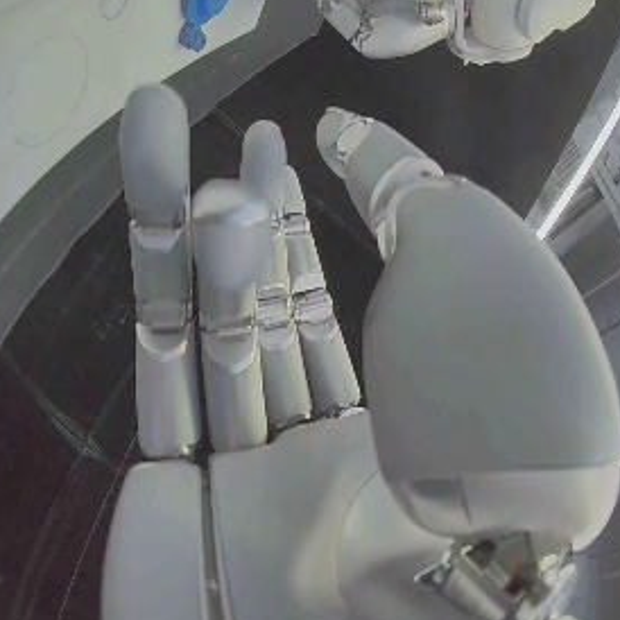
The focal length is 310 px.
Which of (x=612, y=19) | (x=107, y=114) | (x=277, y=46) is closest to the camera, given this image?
(x=107, y=114)

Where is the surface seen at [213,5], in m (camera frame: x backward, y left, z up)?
(-0.205, 0.095, 0.204)

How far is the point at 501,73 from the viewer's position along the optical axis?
816mm

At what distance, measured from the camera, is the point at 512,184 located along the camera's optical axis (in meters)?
1.018

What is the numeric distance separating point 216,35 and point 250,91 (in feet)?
2.438

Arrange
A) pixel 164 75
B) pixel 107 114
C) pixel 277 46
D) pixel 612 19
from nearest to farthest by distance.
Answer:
pixel 107 114
pixel 164 75
pixel 277 46
pixel 612 19

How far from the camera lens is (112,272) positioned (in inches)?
26.52

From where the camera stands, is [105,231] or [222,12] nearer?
[222,12]

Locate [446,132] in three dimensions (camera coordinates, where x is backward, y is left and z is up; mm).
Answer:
(-956, -499, 519)

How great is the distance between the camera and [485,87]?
85.4 cm

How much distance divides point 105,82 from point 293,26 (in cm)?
44.7

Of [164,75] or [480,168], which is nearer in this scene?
[164,75]

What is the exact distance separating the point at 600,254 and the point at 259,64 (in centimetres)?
294.7

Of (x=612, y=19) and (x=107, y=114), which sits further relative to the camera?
(x=612, y=19)

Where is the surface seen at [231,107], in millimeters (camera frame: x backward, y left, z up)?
(-889, 273, 511)

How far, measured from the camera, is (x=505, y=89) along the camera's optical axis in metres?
0.845

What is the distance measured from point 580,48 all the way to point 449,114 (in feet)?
2.236

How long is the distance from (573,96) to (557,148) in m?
0.205

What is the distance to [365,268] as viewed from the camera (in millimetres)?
1006

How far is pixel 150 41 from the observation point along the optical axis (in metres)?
0.193

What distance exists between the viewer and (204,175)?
2.617ft

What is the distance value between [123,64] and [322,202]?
87.4 centimetres

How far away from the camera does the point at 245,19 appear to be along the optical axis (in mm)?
309
